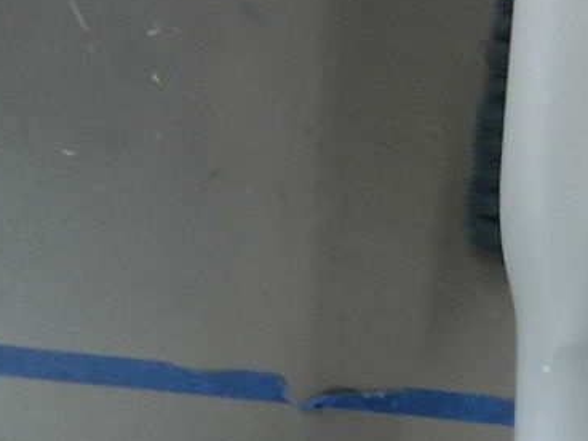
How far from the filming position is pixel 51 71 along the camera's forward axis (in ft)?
0.736

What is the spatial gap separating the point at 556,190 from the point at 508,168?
13 mm

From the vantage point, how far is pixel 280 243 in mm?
229

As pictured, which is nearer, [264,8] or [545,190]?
[545,190]

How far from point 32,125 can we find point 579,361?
0.166 meters

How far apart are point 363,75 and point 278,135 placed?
3.1 centimetres

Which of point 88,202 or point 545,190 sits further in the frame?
point 88,202

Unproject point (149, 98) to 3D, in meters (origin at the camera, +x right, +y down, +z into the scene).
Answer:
(-0.042, -0.035, 0.225)

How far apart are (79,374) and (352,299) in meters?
0.088

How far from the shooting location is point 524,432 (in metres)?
0.178

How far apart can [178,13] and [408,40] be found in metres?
0.067

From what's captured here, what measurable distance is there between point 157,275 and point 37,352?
0.145 feet

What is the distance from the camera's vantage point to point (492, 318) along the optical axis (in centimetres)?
23.1

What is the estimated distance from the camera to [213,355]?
23.4 cm

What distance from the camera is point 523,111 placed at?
175mm

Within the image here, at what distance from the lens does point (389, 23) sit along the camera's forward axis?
0.725ft

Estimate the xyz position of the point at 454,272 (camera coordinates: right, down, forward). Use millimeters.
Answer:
(50, 16, 230)

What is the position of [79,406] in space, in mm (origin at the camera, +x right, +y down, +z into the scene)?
(-67, 59, 236)

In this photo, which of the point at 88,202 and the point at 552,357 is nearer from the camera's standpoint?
the point at 552,357

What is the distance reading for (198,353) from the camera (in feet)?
0.766

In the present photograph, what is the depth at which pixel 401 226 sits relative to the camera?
0.749ft
